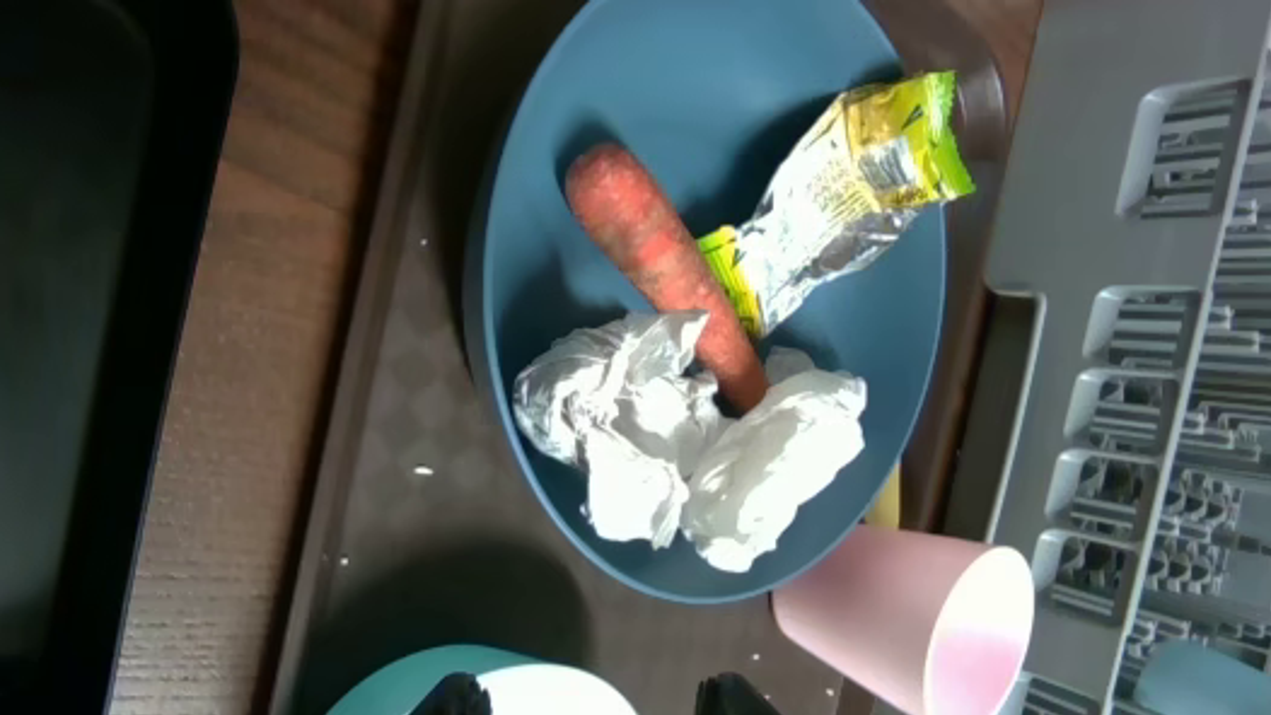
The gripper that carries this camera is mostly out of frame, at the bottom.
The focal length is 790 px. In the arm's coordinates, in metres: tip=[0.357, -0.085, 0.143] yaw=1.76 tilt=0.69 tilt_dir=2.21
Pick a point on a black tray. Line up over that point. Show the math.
Black tray: at (18, 119)
Going straight down, the gripper lands at: (252, 482)
Gap right in the picture ≈ -0.045 m
Gap up in the picture ≈ 0.088 m
Picture right, in the arm's axes = (cos(yaw), sin(yaw)) = (cos(1.76), sin(1.76)) = (-0.188, 0.982)
Picture up, in the arm's axes = (-sin(yaw), cos(yaw)) = (-0.982, -0.188)
Move = gap right · picture right + gap up · picture up = -0.045 · (-0.188, 0.982) + 0.088 · (-0.982, -0.188) = (-0.078, -0.061) m
Target = tip + move = (0.357, -0.085) + (-0.078, -0.061) = (0.279, -0.146) m
Distance to move = √((-0.078)² + (-0.061)²) = 0.099 m
Lined up before moving (within 0.02 m)? 0.099 ≥ 0.02, so no
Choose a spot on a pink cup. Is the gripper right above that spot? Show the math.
Pink cup: at (909, 612)
Going straight down, the gripper lands at: (252, 482)
Gap right in the picture ≈ 0.203 m
Gap up in the picture ≈ -0.061 m
Picture right, in the arm's axes = (cos(yaw), sin(yaw)) = (cos(1.76), sin(1.76)) = (-0.188, 0.982)
Picture up, in the arm's axes = (-sin(yaw), cos(yaw)) = (-0.982, -0.188)
Move = gap right · picture right + gap up · picture up = 0.203 · (-0.188, 0.982) + (-0.061) · (-0.982, -0.188) = (0.022, 0.211) m
Target = tip + move = (0.357, -0.085) + (0.022, 0.211) = (0.379, 0.126) m
Distance to move = √(0.022² + 0.211²) = 0.212 m
Lined up (within 0.02 m)? 0.212 ≥ 0.02, so no
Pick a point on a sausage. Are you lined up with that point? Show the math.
Sausage: at (619, 206)
Going straight down, the gripper lands at: (252, 482)
Gap right in the picture ≈ 0.101 m
Gap up in the picture ≈ 0.077 m
Picture right, in the arm's axes = (cos(yaw), sin(yaw)) = (cos(1.76), sin(1.76)) = (-0.188, 0.982)
Picture up, in the arm's axes = (-sin(yaw), cos(yaw)) = (-0.982, -0.188)
Move = gap right · picture right + gap up · picture up = 0.101 · (-0.188, 0.982) + 0.077 · (-0.982, -0.188) = (-0.095, 0.085) m
Target = tip + move = (0.357, -0.085) + (-0.095, 0.085) = (0.262, 0.000) m
Distance to move = √((-0.095)² + 0.085²) = 0.127 m
Lined up (within 0.02 m)? 0.127 ≥ 0.02, so no
